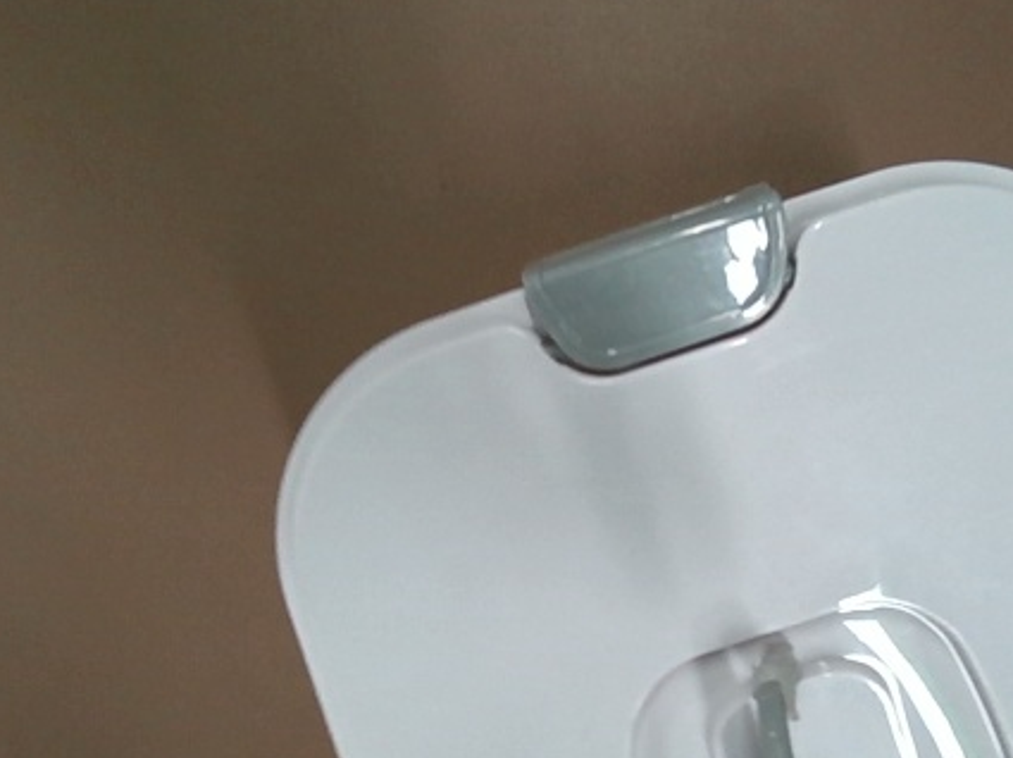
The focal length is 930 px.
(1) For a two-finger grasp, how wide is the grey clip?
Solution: 3.1 cm
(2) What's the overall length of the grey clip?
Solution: 6.2 cm
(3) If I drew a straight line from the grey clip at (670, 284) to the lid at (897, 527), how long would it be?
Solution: 8.3 cm
